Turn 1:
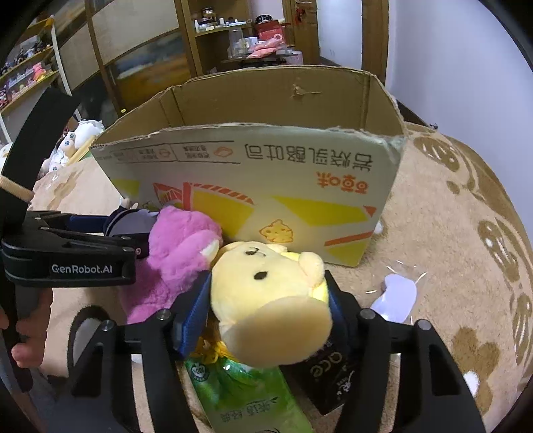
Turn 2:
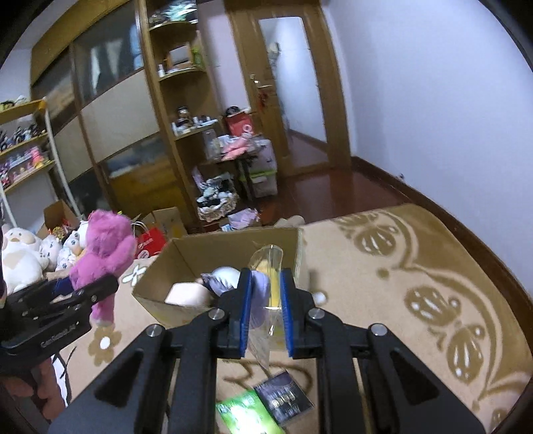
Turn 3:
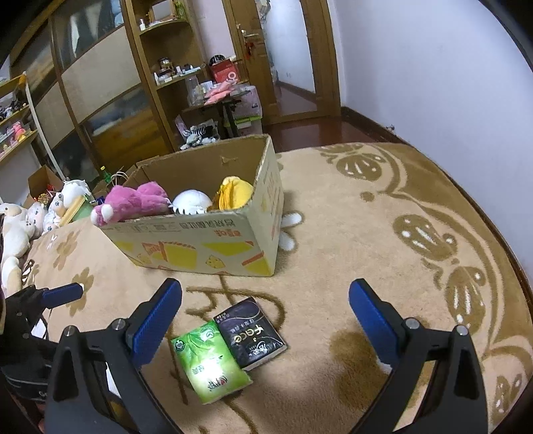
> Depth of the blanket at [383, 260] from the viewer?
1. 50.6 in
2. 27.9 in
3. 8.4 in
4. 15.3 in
3. 8.4 in
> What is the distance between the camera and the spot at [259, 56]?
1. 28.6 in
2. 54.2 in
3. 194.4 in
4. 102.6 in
2. 54.2 in
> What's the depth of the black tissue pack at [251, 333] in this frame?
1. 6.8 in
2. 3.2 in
1. 6.8 in
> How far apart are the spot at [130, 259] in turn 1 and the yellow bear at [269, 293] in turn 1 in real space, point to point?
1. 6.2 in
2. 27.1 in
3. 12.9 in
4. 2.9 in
4. 2.9 in
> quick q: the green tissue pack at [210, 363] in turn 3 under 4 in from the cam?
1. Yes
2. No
2. No
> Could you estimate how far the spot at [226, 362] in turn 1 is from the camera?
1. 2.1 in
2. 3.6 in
2. 3.6 in
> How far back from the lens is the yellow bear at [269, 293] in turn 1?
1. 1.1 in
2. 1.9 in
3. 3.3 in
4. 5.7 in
3. 3.3 in
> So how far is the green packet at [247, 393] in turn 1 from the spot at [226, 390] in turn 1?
0.4 in.
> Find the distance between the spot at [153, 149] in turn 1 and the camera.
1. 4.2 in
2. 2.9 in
1. 4.2 in
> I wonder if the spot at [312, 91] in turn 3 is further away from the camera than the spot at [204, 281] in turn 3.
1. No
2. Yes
2. Yes
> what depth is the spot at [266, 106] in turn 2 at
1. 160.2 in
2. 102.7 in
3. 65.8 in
3. 65.8 in
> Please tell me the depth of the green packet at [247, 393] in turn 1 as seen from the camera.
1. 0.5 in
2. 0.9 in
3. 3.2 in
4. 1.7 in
3. 3.2 in
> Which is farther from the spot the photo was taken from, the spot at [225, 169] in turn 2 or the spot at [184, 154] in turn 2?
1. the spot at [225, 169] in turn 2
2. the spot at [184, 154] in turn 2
1. the spot at [225, 169] in turn 2
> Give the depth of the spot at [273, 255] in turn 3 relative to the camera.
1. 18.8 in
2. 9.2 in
2. 9.2 in
